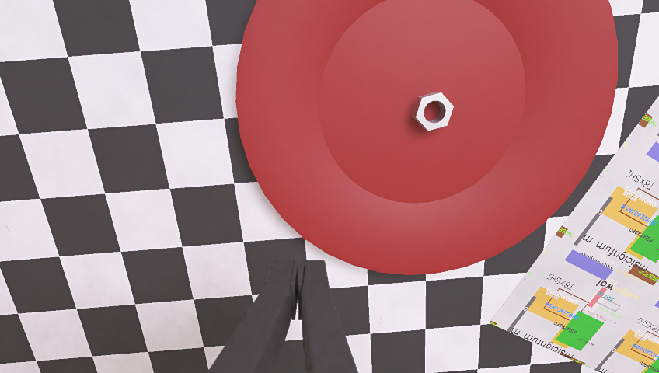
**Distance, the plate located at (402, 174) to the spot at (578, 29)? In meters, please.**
~0.123m.

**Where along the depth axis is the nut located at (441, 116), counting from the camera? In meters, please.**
~0.212m.

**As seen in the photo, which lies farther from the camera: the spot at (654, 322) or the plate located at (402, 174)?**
The spot at (654, 322).

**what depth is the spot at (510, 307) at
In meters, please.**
~0.265m.

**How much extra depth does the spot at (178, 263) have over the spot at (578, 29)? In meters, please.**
~0.048m.

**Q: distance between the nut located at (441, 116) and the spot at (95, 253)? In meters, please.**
~0.240m.

